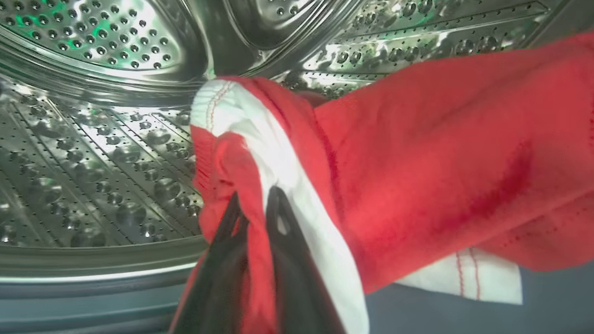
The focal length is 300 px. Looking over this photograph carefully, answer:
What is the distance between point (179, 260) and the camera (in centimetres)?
17.6

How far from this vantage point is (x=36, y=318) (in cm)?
14.9

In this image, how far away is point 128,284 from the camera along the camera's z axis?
0.550 ft

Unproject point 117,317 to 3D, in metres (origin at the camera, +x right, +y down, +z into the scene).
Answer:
(-0.101, 0.086, 0.157)

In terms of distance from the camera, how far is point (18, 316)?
14.7 centimetres

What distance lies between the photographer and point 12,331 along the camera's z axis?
141 mm

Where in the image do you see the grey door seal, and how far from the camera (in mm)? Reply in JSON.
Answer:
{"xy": [17, 308], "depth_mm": 148}

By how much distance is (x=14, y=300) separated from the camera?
0.150m

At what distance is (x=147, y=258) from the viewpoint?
0.182m

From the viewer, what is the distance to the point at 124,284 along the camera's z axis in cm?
16.8

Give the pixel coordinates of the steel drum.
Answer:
(46, 116)
